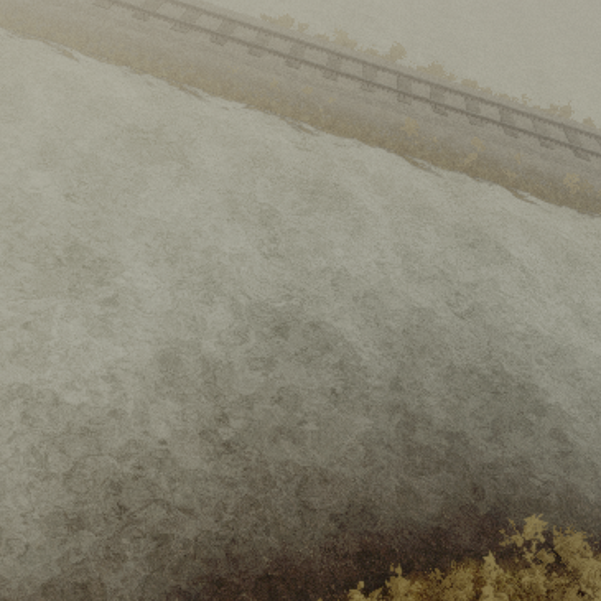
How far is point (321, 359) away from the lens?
460 inches

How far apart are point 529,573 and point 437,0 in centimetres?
3056

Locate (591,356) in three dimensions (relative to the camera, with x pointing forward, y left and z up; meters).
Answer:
(13.97, -7.51, -1.36)

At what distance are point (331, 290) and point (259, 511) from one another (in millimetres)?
5420

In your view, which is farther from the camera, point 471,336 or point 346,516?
point 471,336

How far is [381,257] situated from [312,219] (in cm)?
217

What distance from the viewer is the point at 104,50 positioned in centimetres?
1667

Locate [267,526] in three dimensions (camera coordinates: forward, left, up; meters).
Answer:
(9.33, 0.55, -3.66)

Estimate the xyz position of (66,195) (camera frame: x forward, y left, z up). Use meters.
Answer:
(12.83, 5.83, 2.67)

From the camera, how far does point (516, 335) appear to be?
13.7 metres

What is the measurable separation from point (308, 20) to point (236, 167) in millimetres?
12432

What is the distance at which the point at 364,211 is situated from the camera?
1532 centimetres

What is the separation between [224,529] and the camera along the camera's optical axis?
29.9 ft

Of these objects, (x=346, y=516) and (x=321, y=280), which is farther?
(x=321, y=280)

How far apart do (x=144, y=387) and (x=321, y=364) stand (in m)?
3.68

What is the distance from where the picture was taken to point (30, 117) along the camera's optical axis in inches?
563

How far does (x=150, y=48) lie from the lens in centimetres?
1681

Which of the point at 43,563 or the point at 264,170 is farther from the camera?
the point at 264,170

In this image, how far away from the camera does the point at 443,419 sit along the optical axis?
11541 millimetres

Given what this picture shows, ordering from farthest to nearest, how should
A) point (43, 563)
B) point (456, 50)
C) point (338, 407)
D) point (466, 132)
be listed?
point (456, 50)
point (466, 132)
point (338, 407)
point (43, 563)

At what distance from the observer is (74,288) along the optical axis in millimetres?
11246

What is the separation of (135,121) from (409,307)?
9723 millimetres

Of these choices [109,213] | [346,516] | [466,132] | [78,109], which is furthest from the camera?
[466,132]
